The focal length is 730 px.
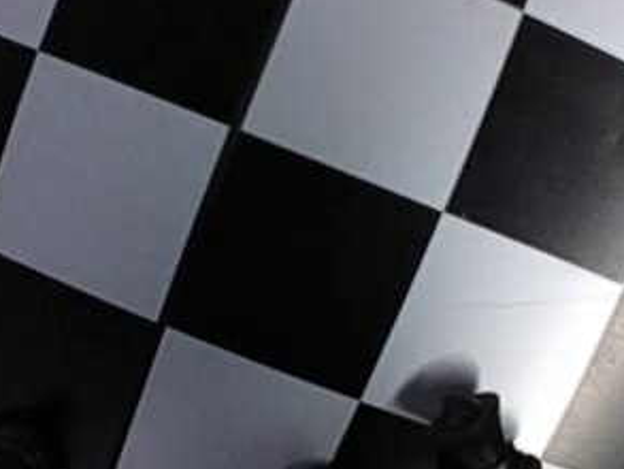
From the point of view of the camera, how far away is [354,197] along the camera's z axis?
0.341 feet

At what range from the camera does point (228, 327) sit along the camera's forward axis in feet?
0.353

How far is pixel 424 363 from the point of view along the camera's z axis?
0.355ft

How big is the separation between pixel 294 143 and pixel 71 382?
0.170 feet

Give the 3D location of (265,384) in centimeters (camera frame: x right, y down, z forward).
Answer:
(-0.7, 2.3, 10.9)

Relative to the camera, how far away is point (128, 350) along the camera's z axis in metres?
0.109

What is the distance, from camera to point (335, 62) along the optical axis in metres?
0.101

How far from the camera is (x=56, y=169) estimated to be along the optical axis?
104 millimetres

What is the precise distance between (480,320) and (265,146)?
0.041 meters

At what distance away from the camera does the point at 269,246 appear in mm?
105

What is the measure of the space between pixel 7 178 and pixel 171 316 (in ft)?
0.108

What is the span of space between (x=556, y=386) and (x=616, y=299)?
0.65 inches

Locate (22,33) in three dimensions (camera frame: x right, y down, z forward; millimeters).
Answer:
(-44, -30, 100)

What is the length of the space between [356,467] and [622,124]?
0.067m

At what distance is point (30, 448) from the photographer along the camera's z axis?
107 millimetres

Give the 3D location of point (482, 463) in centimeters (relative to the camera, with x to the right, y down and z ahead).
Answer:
(2.4, 3.3, 10.0)

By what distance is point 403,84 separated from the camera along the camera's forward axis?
10.1 cm
